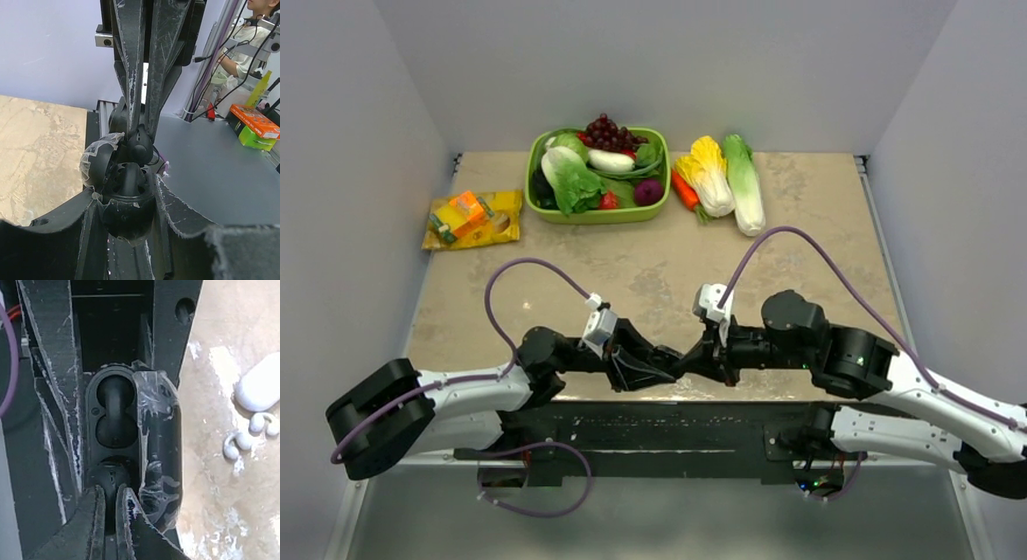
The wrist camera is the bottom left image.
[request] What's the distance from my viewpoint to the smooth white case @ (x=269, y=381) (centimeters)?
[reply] 39.4 cm
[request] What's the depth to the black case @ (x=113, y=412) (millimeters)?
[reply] 161 mm
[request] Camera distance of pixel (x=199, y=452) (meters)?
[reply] 0.406 m
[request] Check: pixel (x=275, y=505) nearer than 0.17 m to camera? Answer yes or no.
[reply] No
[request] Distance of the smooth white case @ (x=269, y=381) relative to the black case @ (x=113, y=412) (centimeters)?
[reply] 26.8 cm
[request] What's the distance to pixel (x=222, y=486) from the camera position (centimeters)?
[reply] 39.2 cm
